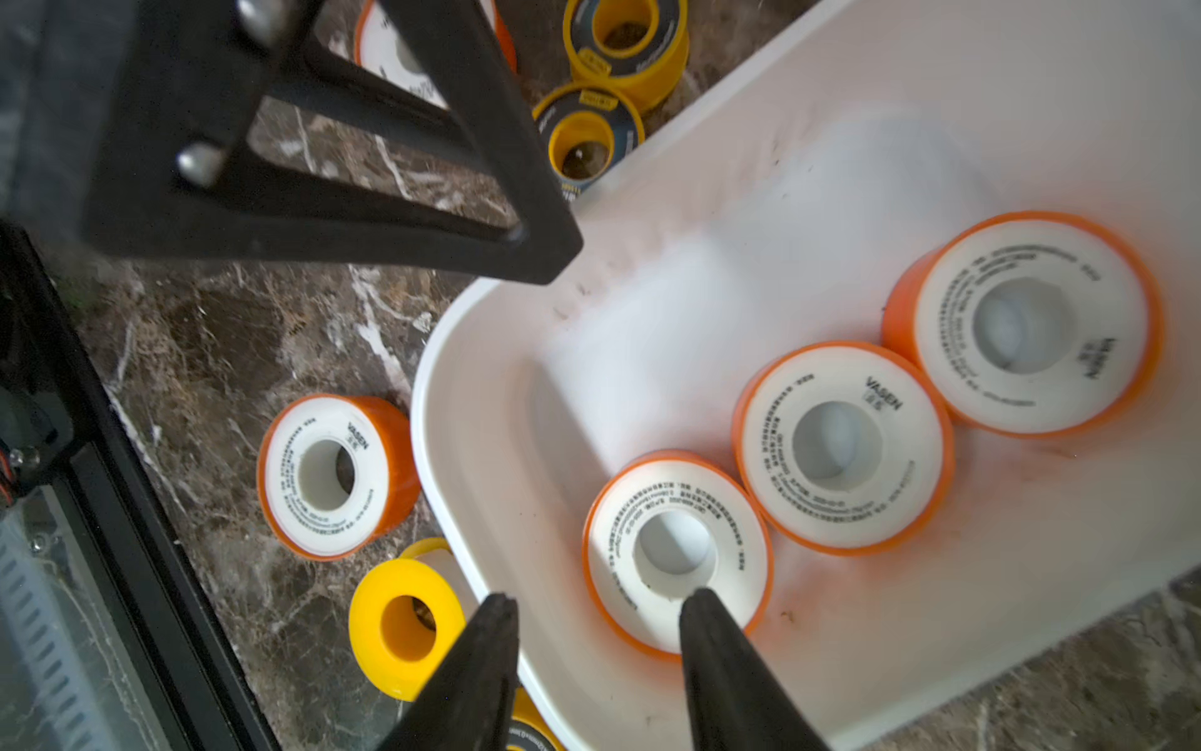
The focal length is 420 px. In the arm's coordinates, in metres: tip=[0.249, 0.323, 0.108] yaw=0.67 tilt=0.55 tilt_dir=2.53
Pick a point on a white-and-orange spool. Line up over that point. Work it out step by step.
White-and-orange spool: at (327, 520)
Where the gripper would land: (632, 524)
Offset right in the image: about -0.142 m
Offset up in the image: about -0.007 m
Image right, in the arm's axes = (cos(yaw), sin(yaw)) = (cos(0.67), sin(0.67)) = (0.784, 0.621)
Image up, in the arm's axes = (-sin(yaw), cos(yaw)) = (-0.621, 0.784)
Move = offset right * image right + offset up * image up = -0.142 * (0.784, 0.621) + (-0.007) * (-0.621, 0.784) = (-0.107, -0.094) m
Target = tip + move = (0.249, 0.323) + (-0.107, -0.094) = (0.142, 0.229) m
Distance to move = sqrt((-0.107)^2 + (-0.094)^2) = 0.142 m
Lined up to begin with (within 0.02 m)? 0.142 >= 0.02, so no
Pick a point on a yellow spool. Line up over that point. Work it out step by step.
Yellow spool: at (640, 69)
Where the gripper would land: (632, 524)
Offset right in the image: about 0.002 m
Offset up in the image: about 0.177 m
Image right, in the arm's axes = (cos(yaw), sin(yaw)) = (cos(0.67), sin(0.67)) = (0.784, 0.621)
Image up, in the arm's axes = (-sin(yaw), cos(yaw)) = (-0.621, 0.784)
Move = offset right * image right + offset up * image up = 0.002 * (0.784, 0.621) + 0.177 * (-0.621, 0.784) = (-0.108, 0.140) m
Target = tip + move = (0.249, 0.323) + (-0.108, 0.140) = (0.141, 0.463) m
Distance to move = sqrt((-0.108)^2 + 0.140^2) = 0.177 m
Lined up to begin with (within 0.02 m)? 0.177 >= 0.02, so no
